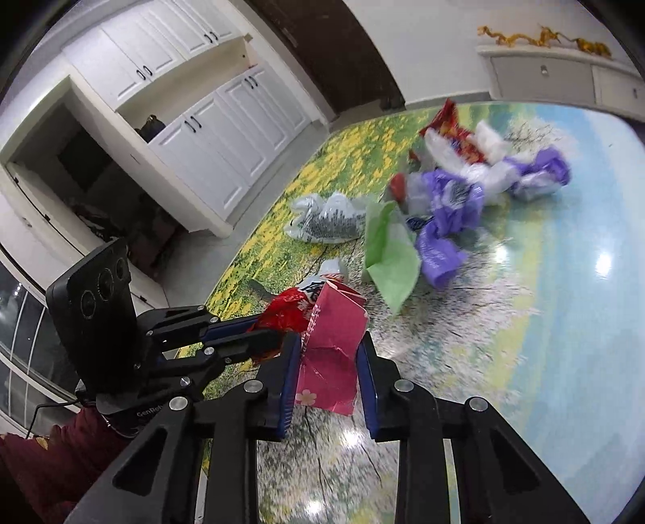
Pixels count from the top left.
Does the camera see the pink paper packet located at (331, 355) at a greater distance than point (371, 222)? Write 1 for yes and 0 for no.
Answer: 0
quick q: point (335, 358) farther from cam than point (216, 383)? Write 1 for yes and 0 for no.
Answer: 0
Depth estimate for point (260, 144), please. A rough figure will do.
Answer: About 184 cm.
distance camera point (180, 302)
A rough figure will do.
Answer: About 165 cm.
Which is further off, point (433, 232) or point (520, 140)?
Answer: Point (520, 140).
